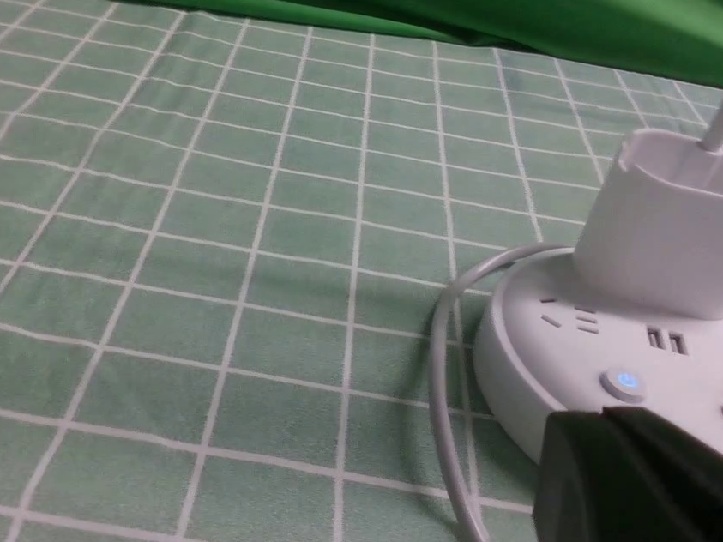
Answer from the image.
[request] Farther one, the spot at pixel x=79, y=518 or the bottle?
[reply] I can't spot any bottle.
